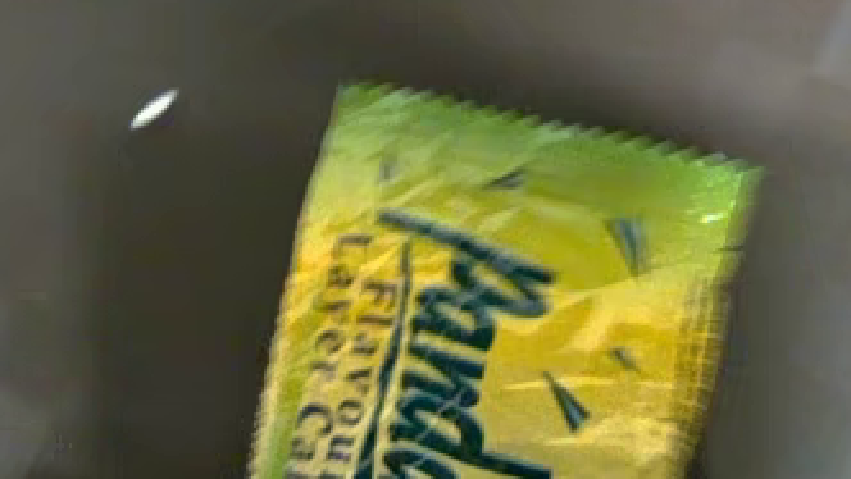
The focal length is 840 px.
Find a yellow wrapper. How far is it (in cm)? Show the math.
Position in the image: (516, 259)
Edges: (269, 373), (681, 466)
Span in pixels = sqrt((681 - 269)**2 + (466 - 373)**2) = 422 px
Real span ~ 4.9 cm
Depth = focal length * real span / span in pixels = 840 * 4.9 / 422 = 9.8 cm
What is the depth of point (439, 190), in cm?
10.1
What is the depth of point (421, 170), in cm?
10.2
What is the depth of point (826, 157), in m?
0.114
